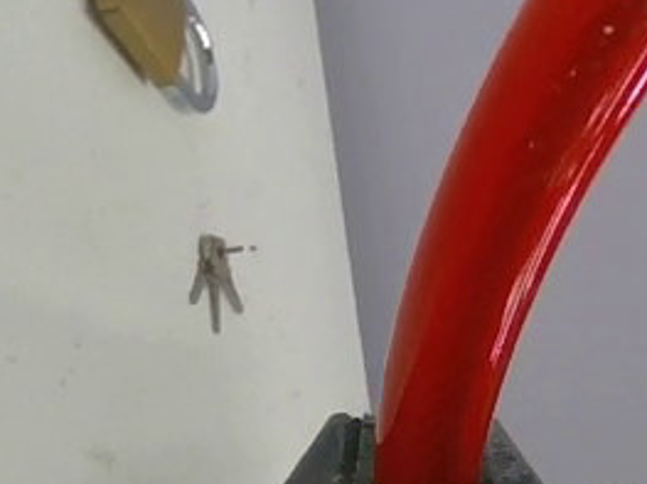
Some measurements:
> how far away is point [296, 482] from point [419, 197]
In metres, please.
0.662 m
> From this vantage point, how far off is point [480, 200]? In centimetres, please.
8.4 cm
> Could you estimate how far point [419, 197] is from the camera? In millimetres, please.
762 mm
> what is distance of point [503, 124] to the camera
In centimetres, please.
8.0 cm
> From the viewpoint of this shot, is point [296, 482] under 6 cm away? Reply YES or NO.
NO
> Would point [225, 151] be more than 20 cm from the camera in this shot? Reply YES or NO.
YES
